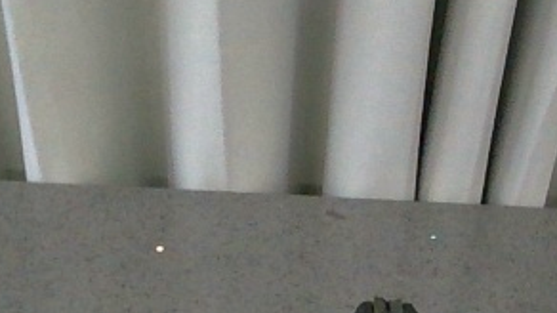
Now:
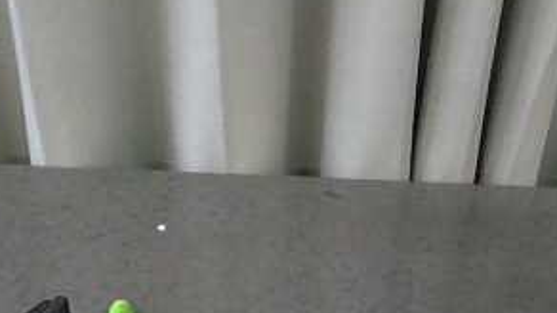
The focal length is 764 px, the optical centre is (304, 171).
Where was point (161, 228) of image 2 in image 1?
[159, 249]
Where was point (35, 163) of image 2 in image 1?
[31, 179]
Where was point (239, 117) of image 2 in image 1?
[240, 134]
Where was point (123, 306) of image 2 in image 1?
out of view
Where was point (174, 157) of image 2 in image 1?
[173, 174]
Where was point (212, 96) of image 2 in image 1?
[213, 112]
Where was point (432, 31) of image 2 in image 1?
[439, 47]
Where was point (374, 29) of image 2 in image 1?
[380, 45]
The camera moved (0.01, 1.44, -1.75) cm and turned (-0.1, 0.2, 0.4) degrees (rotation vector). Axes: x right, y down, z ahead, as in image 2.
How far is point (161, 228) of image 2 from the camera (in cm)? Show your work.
Match in image 1: (159, 249)
Lens distortion: small
With the camera's turn undone = (159, 249) rotated by (0.1, -0.2, -0.4) degrees = (157, 249)
Disparity in y = 249 − 228 = 21 px
Pixels from centre = 249 − 171 = 78 px
Depth = (focal length × move down − pixels from centre × move ahead) / disparity = (764 × 1.44 − 78 × (-1.75)) / 21 = (1100.16 − (-136.5)) / 21 = 1236.66 / 21 = 58.9 cm
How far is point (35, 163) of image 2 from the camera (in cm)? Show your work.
Match in image 1: (31, 179)
Lens distortion: small
With the camera's turn undone = (31, 179) rotated by (0.1, -0.2, -0.4) degrees = (28, 180)
Disparity in y = 180 − 163 = 17 px
Pixels from centre = 180 − 171 = 9 px
Depth = (focal length × move down − pixels from centre × move ahead) / disparity = (764 × 1.44 − 9 × (-1.75)) / 17 = (1100.16 − (-15.75)) / 17 = 1115.91 / 17 = 65.6 cm
